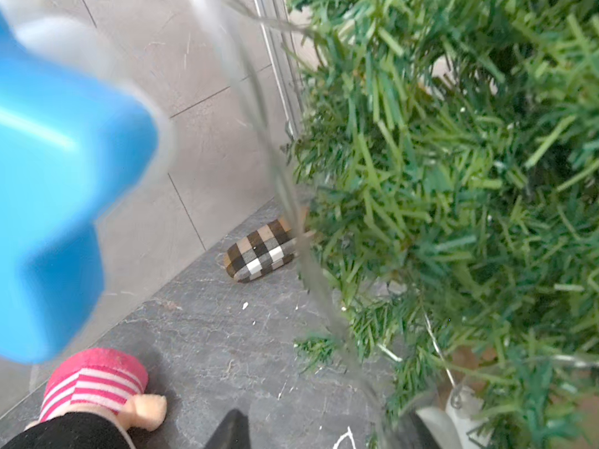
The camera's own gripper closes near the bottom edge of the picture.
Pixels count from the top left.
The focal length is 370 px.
If the gripper were to line up with the checkered pouch at pixel column 262, row 250, would it shift left or right? left
Report the distance the checkered pouch at pixel column 262, row 250 lies ahead of the fingertips along the gripper's heading. Report lengths in centimeters. A rough figure will do. 35 cm
